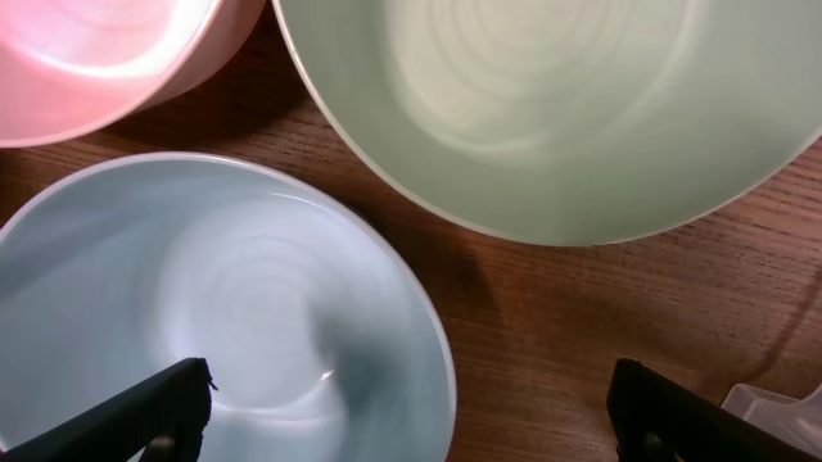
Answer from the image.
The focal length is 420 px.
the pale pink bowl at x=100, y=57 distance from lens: 12.6 centimeters
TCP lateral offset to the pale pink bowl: left by 9.4 centimeters
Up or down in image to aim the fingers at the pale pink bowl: up
